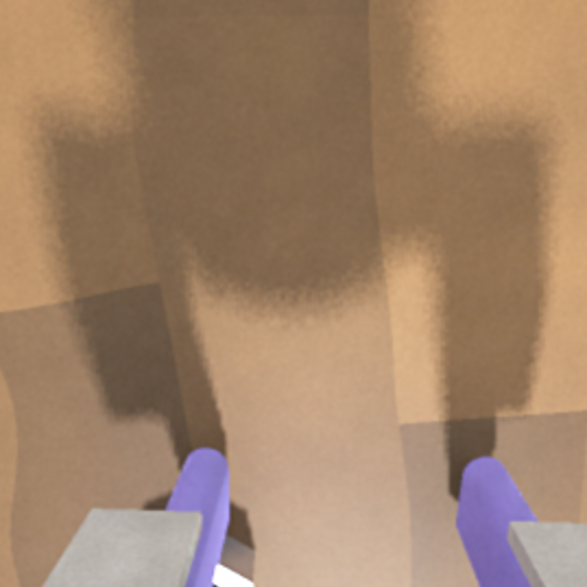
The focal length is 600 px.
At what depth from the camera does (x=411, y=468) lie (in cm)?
14.2

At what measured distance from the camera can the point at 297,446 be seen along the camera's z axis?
0.140m

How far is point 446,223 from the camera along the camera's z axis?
13.1cm

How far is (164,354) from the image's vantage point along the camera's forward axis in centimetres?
13.6

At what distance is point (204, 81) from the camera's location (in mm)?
126

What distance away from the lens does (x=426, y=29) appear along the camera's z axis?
12.4 cm

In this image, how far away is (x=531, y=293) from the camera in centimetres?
13.4
